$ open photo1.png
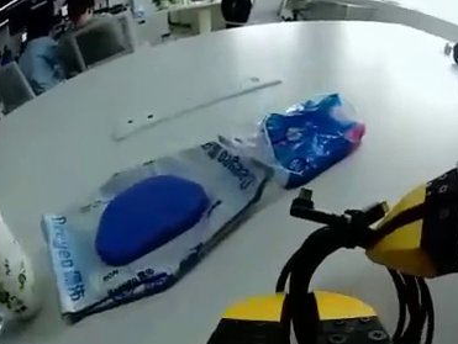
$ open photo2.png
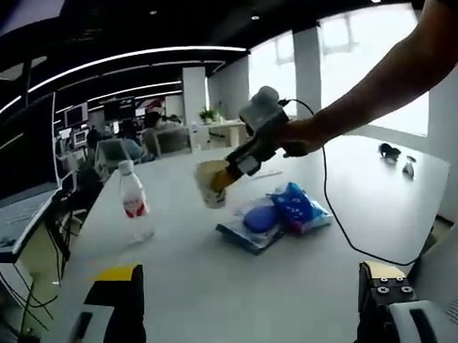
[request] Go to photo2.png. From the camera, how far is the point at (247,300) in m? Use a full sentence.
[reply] Along the camera's viewing axis, the point at (247,300) is 0.228 m out.
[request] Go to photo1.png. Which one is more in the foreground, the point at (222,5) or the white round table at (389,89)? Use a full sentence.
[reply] Measured from the camera, the closer of the point at (222,5) and the white round table at (389,89) is the white round table at (389,89).
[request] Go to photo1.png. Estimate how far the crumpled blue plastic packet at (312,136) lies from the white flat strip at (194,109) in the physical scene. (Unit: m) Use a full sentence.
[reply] The distance of the white flat strip at (194,109) from the crumpled blue plastic packet at (312,136) is about 0.195 m.
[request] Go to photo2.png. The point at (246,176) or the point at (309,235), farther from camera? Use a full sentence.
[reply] Ranking the point at (246,176) and the point at (309,235) by depth, the farther comes out as the point at (246,176).
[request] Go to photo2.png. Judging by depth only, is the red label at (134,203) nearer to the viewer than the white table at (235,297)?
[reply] no
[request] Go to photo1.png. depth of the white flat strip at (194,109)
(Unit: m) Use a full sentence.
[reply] The distance from the camera to the white flat strip at (194,109) is 0.390 m.
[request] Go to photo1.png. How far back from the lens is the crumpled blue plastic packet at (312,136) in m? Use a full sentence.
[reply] Along the camera's viewing axis, the crumpled blue plastic packet at (312,136) is 0.273 m out.
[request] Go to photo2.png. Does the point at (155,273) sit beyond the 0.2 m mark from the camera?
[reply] yes
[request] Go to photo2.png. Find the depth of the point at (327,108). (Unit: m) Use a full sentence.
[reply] The point at (327,108) is at a depth of 0.277 m.
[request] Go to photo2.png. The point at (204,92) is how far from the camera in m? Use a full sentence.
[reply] The point at (204,92) is at a depth of 5.578 m.
